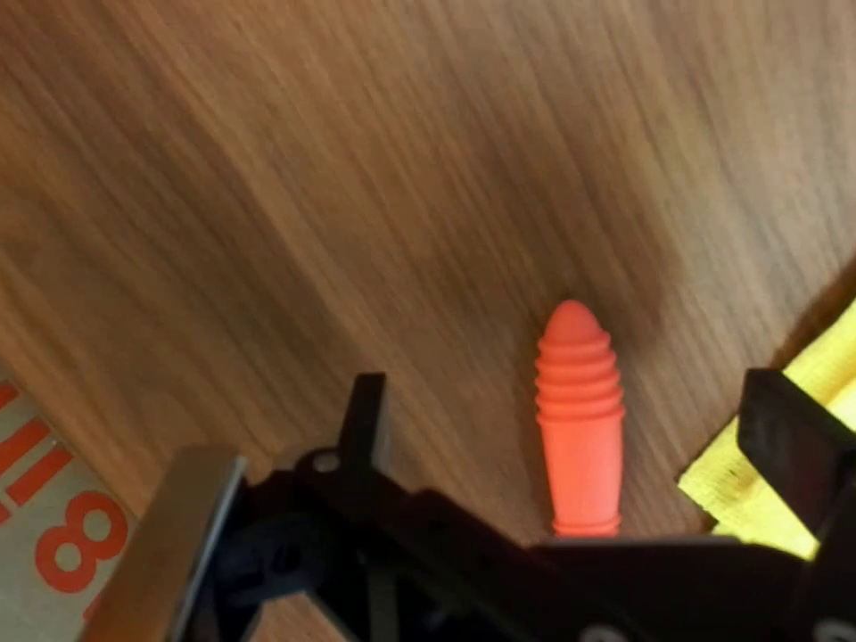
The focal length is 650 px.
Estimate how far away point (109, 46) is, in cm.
16.3
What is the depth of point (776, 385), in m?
0.146
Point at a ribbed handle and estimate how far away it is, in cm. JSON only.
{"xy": [579, 446], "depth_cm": 18.2}
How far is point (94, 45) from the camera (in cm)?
16.3
